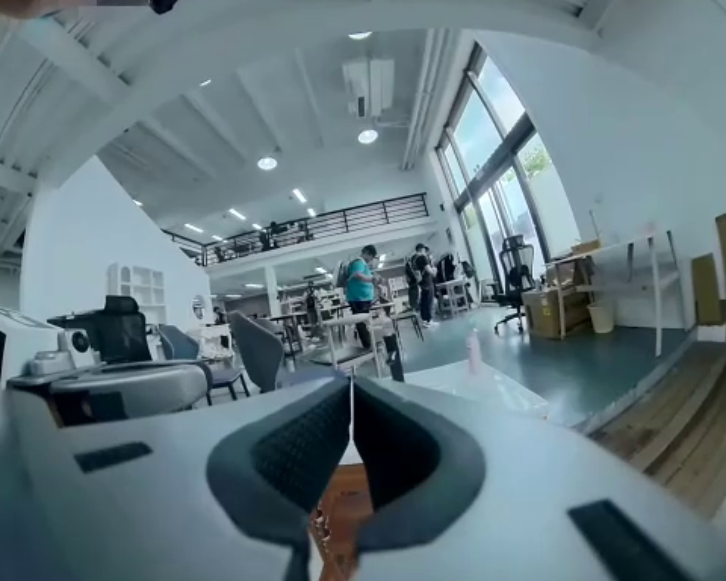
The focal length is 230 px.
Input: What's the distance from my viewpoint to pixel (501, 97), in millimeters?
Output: 2542
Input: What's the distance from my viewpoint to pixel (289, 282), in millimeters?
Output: 6998
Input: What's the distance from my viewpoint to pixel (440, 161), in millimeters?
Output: 5323
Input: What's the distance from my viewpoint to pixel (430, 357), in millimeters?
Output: 2451
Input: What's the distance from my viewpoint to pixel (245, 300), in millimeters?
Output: 6706
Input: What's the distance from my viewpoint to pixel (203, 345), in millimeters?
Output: 3992
